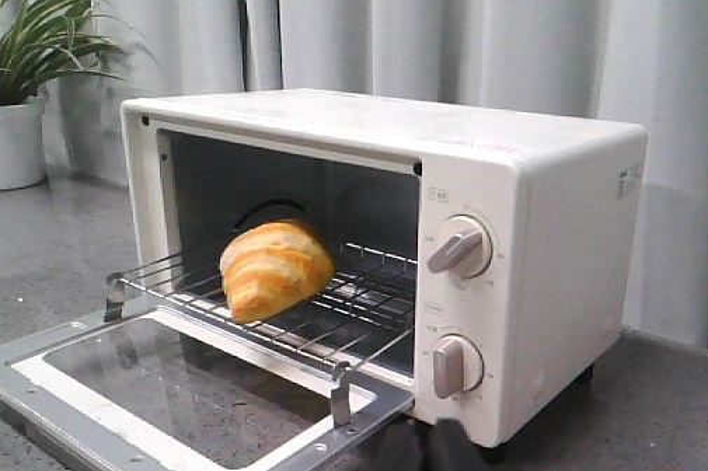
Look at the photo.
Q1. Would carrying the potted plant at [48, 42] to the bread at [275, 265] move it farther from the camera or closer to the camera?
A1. closer

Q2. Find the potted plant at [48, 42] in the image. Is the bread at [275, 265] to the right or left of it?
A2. right

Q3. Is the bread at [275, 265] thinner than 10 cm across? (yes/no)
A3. Yes.

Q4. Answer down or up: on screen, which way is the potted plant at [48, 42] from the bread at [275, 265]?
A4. up

